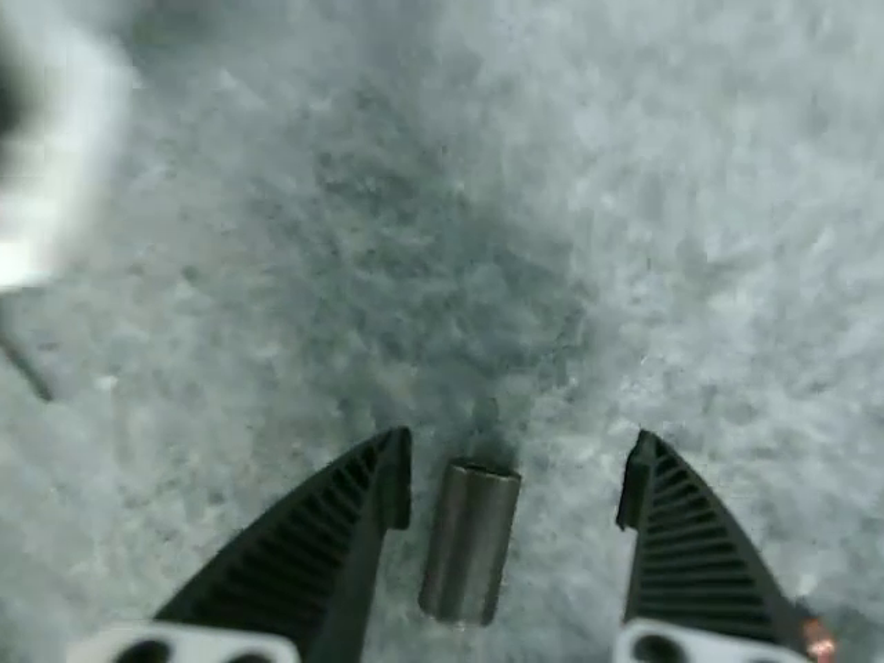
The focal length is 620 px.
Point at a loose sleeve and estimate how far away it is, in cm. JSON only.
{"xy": [471, 543], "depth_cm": 13.9}
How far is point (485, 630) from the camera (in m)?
0.150
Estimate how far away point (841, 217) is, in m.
0.145
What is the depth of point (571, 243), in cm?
15.5
